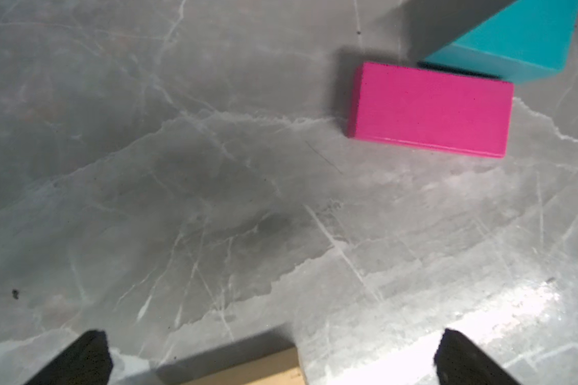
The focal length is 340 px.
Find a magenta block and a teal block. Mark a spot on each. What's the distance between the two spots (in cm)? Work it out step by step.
Magenta block: pixel (418, 108), depth ≈ 13.6 cm
Teal block: pixel (517, 46), depth ≈ 12.1 cm
Gap in the image plane ≈ 3.5 cm
Depth gap = 13.6 - 12.1 = 1.5 cm
Total distance = sqrt(gap in the image plane^2 + depth gap^2) = sqrt(3.5^2 + 1.5^2) = 3.8 cm
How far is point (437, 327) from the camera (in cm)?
15.0
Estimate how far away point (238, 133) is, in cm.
15.1
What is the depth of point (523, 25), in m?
0.121
